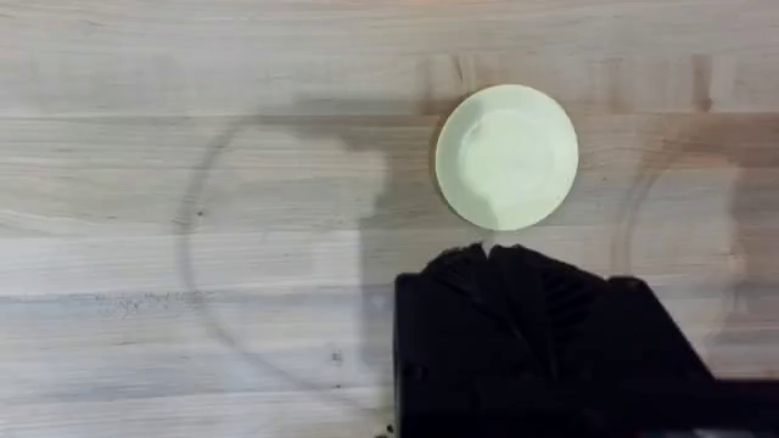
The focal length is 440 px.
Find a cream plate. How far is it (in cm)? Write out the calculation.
Position in the image: (506, 147)
Edges: (506, 85), (506, 229)
Size in pixels = 229 - 85 = 144 px
Physical size ≈ 11.4 cm
Depth = focal length · physical size / size in pixels = 440 · 11.4 / 144 = 34.8 cm
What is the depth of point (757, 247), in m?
0.39
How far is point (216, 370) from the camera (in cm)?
37.1
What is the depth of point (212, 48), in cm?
33.2
